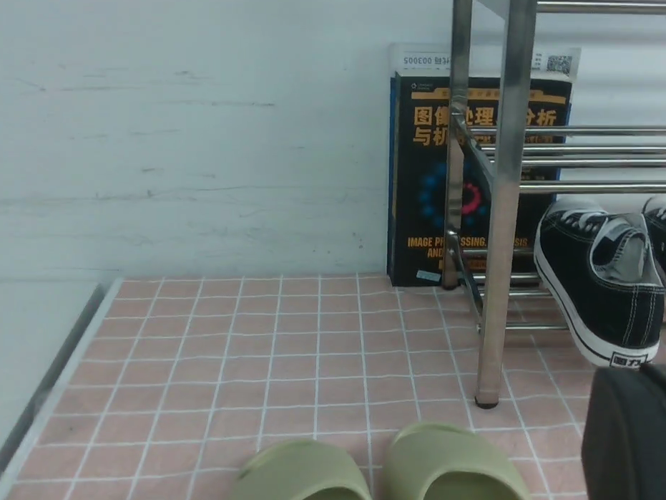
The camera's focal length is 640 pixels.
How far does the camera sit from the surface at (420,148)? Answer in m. 0.745 m
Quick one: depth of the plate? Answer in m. not in this picture
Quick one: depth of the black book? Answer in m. 0.754 m
